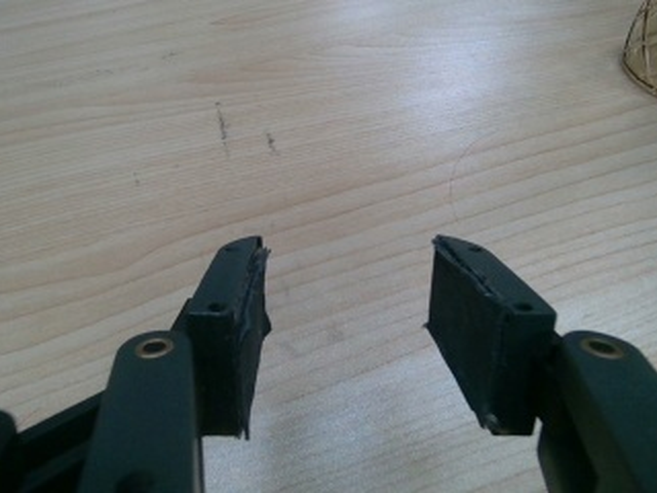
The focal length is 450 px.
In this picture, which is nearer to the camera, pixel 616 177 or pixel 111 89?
pixel 616 177

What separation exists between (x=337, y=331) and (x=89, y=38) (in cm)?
24.7

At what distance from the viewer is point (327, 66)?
0.798ft

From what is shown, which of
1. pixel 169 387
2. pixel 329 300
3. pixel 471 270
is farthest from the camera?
pixel 329 300

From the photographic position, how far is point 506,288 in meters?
0.080

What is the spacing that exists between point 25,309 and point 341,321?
4.68 inches

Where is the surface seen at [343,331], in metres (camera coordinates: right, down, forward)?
(0.005, 0.029, 0.154)

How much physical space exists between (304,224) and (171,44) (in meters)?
0.161

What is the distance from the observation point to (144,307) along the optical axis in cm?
16.1

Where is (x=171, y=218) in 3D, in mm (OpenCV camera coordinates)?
(-66, -12, 184)

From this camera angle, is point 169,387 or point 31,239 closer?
point 169,387

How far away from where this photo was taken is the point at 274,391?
0.142m

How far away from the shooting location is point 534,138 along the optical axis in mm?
208

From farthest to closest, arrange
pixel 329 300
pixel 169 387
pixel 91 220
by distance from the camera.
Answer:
1. pixel 91 220
2. pixel 329 300
3. pixel 169 387

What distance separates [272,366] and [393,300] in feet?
0.159

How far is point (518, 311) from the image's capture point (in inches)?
2.91

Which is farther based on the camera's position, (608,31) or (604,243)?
(608,31)

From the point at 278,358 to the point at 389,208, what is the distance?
0.252ft

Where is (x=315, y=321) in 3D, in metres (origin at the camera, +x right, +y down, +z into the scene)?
(-0.005, 0.026, 0.156)

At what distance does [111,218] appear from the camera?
185 mm

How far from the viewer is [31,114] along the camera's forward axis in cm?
22.6

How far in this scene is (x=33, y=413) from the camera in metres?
0.139

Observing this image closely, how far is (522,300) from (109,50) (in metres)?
0.276
